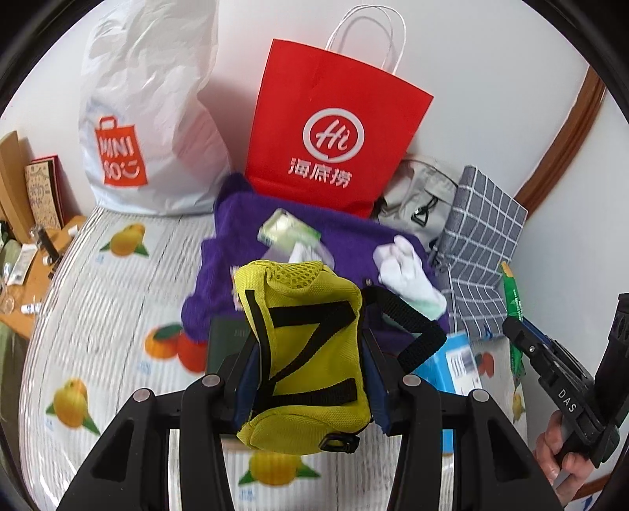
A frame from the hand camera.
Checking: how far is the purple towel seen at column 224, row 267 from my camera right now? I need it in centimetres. I'd say 27.6 centimetres.
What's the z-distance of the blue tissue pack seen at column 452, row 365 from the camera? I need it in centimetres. Approximately 25.5 centimetres.
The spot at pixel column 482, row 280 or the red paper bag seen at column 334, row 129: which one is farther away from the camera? I think the spot at pixel column 482, row 280.
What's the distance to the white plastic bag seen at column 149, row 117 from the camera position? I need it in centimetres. About 17.2 centimetres from the camera.
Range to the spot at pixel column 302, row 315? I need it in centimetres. Somewhere near 10.8 centimetres.
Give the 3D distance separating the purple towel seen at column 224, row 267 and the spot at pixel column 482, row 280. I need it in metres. I get 0.517 metres.
